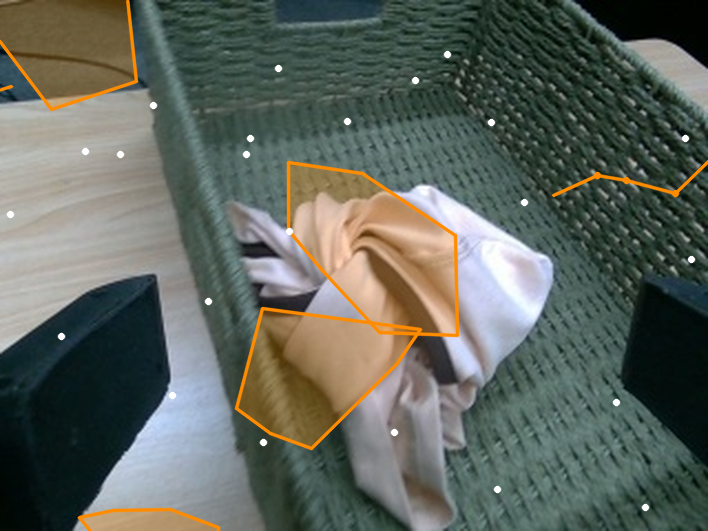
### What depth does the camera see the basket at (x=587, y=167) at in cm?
31.7cm.

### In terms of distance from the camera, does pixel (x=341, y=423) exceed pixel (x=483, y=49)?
No.

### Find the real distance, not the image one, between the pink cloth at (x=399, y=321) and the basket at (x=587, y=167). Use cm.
19.0cm.

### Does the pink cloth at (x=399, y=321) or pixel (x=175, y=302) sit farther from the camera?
Pixel (x=175, y=302).

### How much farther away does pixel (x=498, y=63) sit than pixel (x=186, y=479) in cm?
14.5cm.

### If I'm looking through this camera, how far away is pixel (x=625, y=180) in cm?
29.3cm.

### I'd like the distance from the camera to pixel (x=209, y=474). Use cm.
22.7cm.

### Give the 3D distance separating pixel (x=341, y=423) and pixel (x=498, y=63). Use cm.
29.6cm.

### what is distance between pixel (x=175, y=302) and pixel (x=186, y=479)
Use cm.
9.8cm.

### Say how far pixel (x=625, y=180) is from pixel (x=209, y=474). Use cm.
28.7cm.

